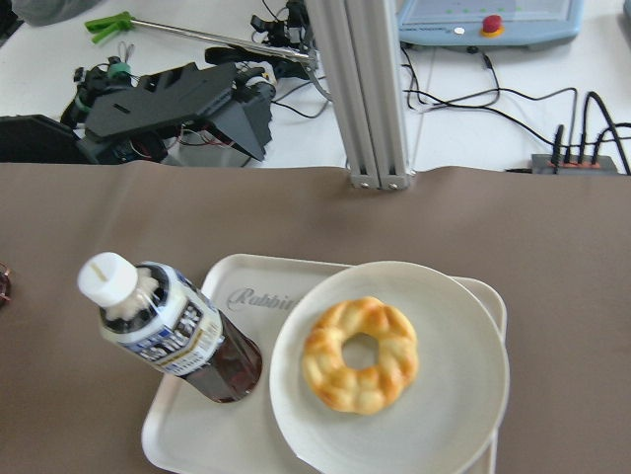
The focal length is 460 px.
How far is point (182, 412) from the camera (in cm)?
44.3
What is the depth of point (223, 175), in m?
0.615
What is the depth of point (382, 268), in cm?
43.7
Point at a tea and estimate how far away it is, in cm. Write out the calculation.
Position in the image: (167, 331)
Endpoints: (148, 362), (193, 284)
Span in the image = √((193 - 148)² + (362 - 284)²) = 90 px
Real span ≈ 6.1 cm
Depth = focal length × real span / span in the image = 460 × 6.1 / 90 = 31.2 cm
